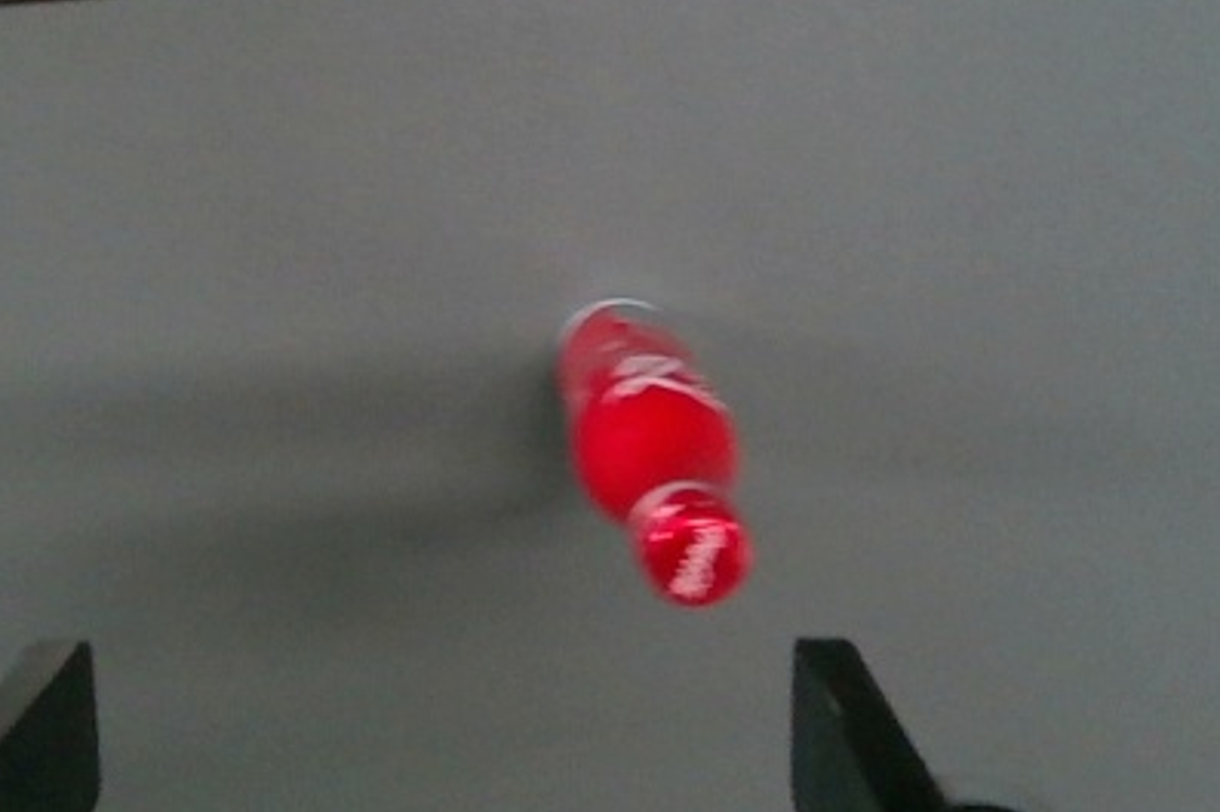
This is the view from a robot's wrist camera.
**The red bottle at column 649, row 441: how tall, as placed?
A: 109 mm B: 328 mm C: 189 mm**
C

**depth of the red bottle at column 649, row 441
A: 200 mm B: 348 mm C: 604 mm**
B

